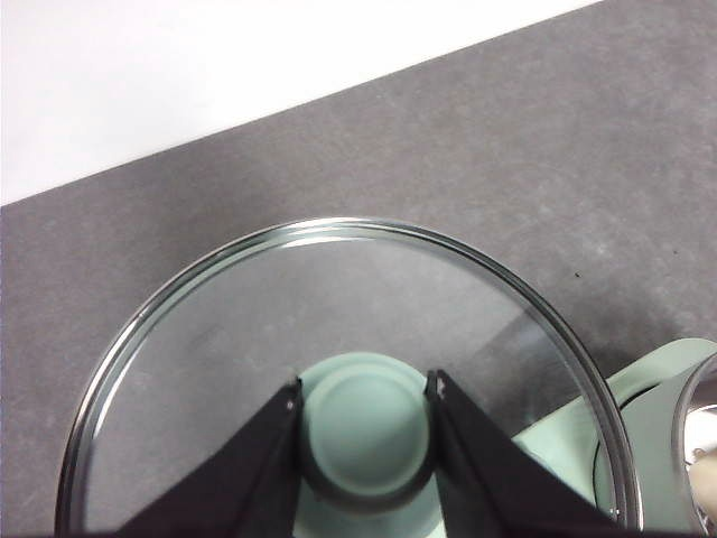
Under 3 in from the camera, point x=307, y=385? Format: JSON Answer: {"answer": false}
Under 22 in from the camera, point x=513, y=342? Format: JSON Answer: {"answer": true}
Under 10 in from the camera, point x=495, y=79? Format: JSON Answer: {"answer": false}
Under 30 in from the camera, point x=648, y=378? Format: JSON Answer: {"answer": true}
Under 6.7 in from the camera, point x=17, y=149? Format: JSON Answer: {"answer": false}
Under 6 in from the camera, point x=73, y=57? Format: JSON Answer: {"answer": false}
